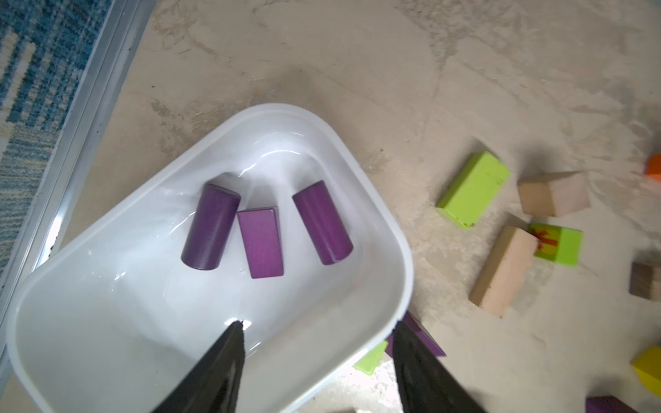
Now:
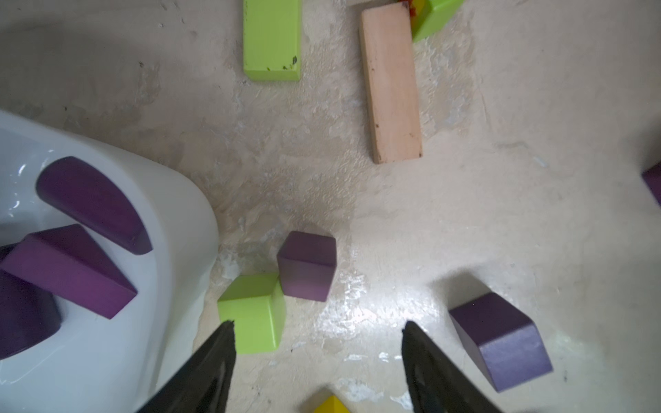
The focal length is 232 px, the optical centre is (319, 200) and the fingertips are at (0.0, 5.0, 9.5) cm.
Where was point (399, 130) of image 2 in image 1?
[499, 297]
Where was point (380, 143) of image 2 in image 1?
[486, 297]
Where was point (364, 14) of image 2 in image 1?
[517, 229]
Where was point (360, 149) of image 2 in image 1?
[466, 286]
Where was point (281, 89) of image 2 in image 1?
[447, 224]
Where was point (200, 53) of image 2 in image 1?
[417, 171]
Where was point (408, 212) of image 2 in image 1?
[468, 338]
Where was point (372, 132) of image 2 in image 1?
[482, 285]
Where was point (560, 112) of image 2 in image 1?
[568, 339]
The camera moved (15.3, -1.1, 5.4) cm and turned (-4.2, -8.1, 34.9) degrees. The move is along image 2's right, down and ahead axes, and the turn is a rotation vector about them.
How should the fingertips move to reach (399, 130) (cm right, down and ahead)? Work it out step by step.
Match in image 1: (499, 297)
Lens distortion: small
With the camera's turn undone = (499, 297) rotated by (4.2, 8.1, -34.9) degrees = (577, 146)
Disparity in x = 577 − 399 = 178 px
Pixels from centre = 577 − 319 = 258 px
Depth = (focal length × move right − pixels from centre × move ahead) / disparity = (232 × 15.3 − 258 × 5.4) / 178 = (3549.6 − 1393.2) / 178 = 2156.4 / 178 = 12.1 cm
Right of the camera ≈ 4.2 cm
Down from the camera ≈ -3.4 cm
Offset = (right, down, depth) − fingertips = (4.2, -3.4, 12.1) − (0.0, 5.0, 9.5) = (4.2, -8.4, 2.6) cm
Between the fingers? no
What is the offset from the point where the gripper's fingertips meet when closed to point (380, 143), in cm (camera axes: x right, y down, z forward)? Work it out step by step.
Match in image 1: (486, 297)
Lens distortion: small
With the camera's turn undone = (486, 297) rotated by (4.2, 8.1, -34.9) degrees = (563, 154)
Disparity in x = 563 − 380 = 183 px
Pixels from centre = 563 − 319 = 244 px
Depth = (focal length × move right − pixels from centre × move ahead) / disparity = (232 × 15.3 − 244 × 5.4) / 183 = (3549.6 − 1317.6) / 183 = 2232 / 183 = 12.2 cm
Right of the camera ≈ 3.2 cm
Down from the camera ≈ -2.8 cm
Offset = (right, down, depth) − fingertips = (3.2, -2.8, 12.2) − (0.0, 5.0, 9.5) = (3.2, -7.8, 2.7) cm
Between the fingers? no
